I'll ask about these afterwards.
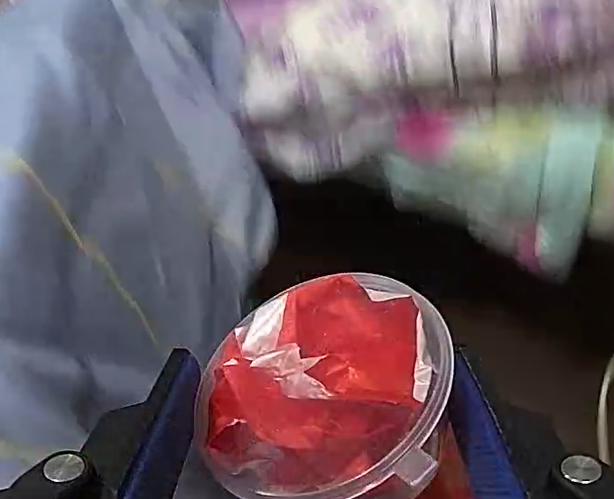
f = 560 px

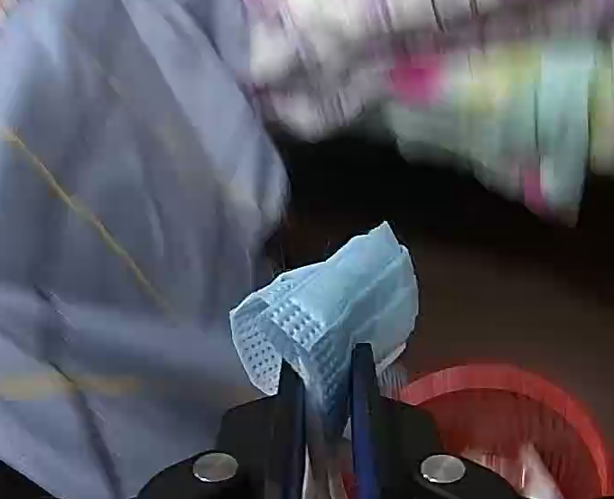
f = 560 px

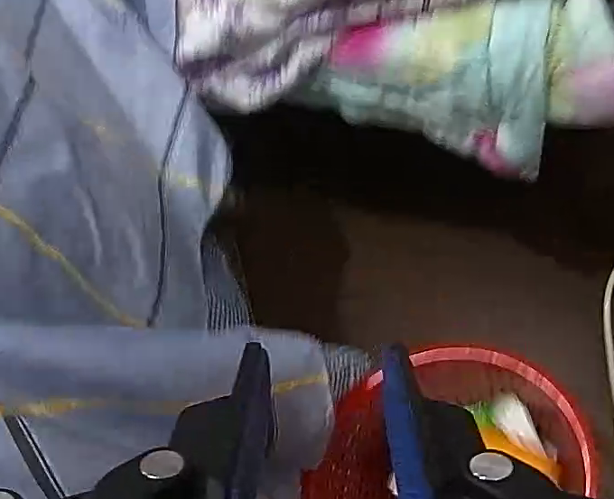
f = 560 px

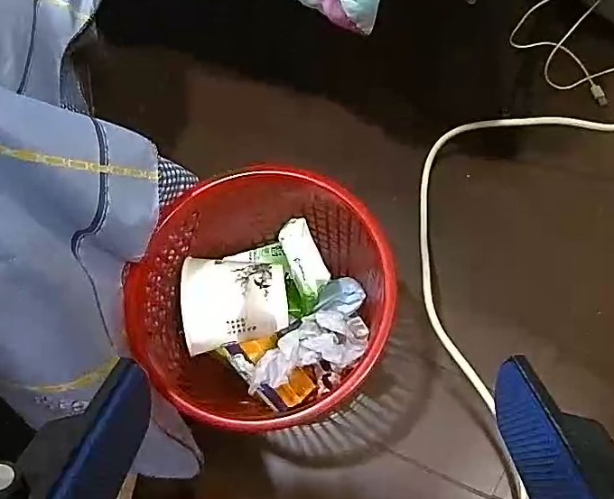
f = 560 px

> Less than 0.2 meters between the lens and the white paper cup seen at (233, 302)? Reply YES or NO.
NO.
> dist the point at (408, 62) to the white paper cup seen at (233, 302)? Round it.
About 0.42 meters.
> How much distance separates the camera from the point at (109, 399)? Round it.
About 0.10 meters.
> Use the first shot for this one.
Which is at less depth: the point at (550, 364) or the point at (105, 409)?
The point at (105, 409).
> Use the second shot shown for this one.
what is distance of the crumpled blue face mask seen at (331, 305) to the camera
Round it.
About 0.13 meters.
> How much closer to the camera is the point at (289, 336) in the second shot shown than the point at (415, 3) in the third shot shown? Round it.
0.25 meters.
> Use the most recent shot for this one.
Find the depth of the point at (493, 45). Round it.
About 0.67 meters.
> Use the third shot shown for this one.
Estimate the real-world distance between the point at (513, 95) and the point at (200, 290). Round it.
About 0.29 meters.
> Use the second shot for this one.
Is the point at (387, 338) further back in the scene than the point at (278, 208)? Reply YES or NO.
NO.
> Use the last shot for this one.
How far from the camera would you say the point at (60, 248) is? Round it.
About 0.31 meters.
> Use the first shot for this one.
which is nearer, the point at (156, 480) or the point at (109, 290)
The point at (156, 480).
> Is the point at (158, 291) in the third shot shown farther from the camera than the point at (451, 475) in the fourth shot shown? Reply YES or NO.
NO.
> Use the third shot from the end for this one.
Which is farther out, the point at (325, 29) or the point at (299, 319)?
The point at (325, 29).
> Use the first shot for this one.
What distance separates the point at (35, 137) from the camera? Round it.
About 0.27 meters.
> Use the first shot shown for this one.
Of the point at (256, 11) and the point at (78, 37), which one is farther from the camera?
The point at (256, 11).
